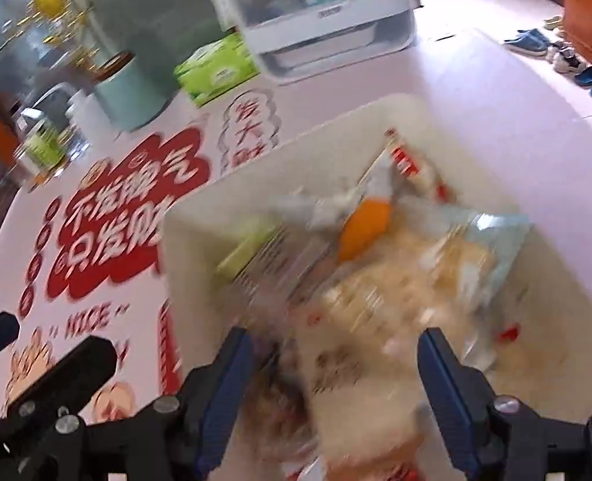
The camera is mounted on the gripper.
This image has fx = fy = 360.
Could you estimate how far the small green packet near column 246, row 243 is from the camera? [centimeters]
30 cm
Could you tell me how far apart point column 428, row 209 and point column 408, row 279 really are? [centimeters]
6 cm
